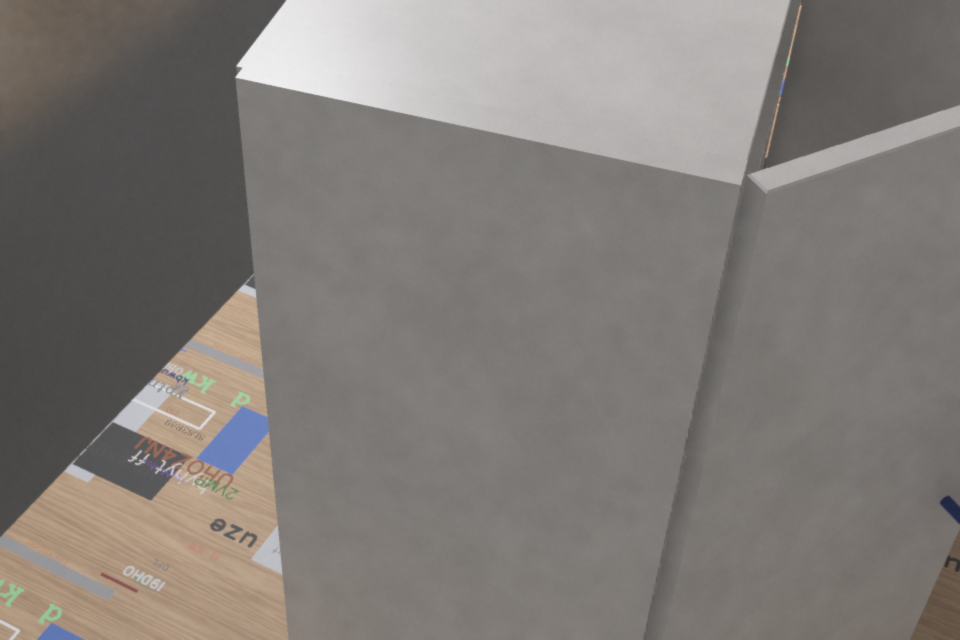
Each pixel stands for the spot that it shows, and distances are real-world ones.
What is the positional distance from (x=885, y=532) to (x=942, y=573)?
223 mm

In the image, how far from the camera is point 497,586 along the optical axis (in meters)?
0.821

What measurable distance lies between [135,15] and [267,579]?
1.869ft

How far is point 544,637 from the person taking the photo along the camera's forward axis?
84.2 cm

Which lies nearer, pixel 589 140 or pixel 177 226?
pixel 589 140

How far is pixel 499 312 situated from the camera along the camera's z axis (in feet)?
2.205

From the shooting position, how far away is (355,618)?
88.8 cm

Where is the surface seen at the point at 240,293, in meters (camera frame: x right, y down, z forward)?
(-0.210, -0.023, 1.242)

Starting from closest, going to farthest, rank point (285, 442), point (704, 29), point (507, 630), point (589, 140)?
point (589, 140), point (704, 29), point (285, 442), point (507, 630)

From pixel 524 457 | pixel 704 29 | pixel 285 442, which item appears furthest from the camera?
pixel 285 442

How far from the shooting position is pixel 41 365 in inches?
53.80

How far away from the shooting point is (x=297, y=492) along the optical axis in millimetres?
817

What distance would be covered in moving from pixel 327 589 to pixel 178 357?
0.371 meters

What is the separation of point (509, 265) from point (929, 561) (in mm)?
437

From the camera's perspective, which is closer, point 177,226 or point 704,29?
point 704,29

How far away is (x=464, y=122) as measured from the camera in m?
0.606

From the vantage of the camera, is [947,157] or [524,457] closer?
[947,157]

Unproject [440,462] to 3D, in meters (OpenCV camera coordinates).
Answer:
(-0.021, 0.077, 0.760)

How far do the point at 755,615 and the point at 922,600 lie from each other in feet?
0.603

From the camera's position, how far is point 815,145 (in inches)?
43.07

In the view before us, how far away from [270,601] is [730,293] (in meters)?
0.511

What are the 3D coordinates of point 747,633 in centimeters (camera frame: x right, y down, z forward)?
(16.3, 19.1, 86.1)

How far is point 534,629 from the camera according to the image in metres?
0.839
